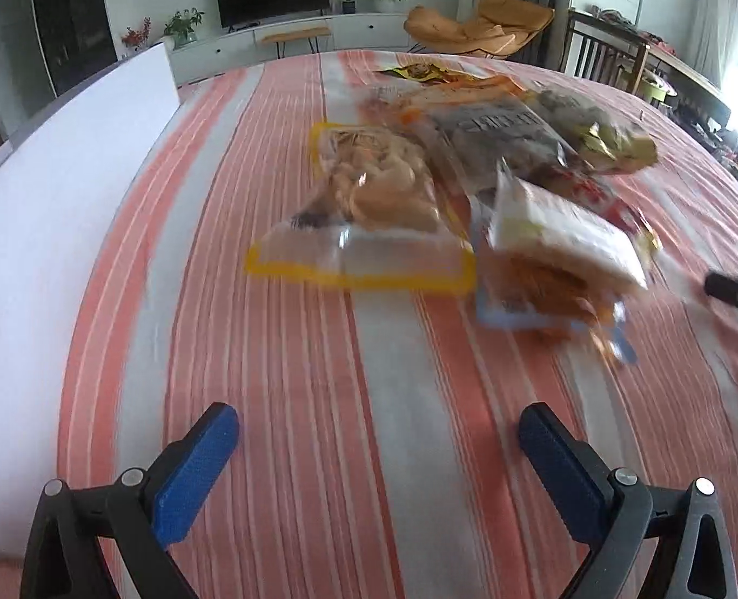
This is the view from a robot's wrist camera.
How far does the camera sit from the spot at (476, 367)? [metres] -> ~0.128 metres
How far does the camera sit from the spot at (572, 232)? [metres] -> ~0.117 metres
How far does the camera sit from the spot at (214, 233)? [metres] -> ~0.172 metres
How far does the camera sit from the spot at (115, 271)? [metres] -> ~0.169 metres
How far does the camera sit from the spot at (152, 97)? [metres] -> ~0.254 metres
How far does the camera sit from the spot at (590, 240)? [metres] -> ~0.117 metres
